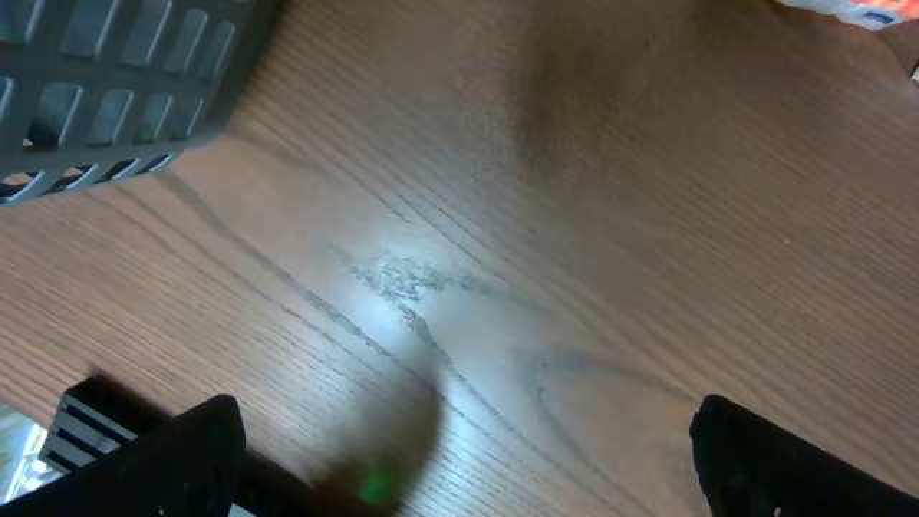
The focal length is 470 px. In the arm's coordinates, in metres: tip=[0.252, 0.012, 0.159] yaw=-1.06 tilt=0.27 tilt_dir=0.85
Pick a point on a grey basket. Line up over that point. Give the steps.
Grey basket: at (125, 71)
Where the gripper would land: (489, 260)
Error right in the image ≈ -0.122 m
Error up in the image ≈ 0.082 m
Image right, in the arm's axes = (cos(yaw), sin(yaw)) = (cos(-1.06), sin(-1.06)) = (0.489, -0.872)
Image up, in the arm's axes = (-sin(yaw), cos(yaw)) = (0.872, 0.489)
Move = error right · image right + error up · image up = -0.122 · (0.489, -0.872) + 0.082 · (0.872, 0.489) = (0.012, 0.146) m
Target = tip + move = (0.252, 0.012) + (0.012, 0.146) = (0.264, 0.158) m
Length of the move = √(0.012² + 0.146²) = 0.146 m
Lined up before moving (within 0.02 m)? 0.146 ≥ 0.02, so no
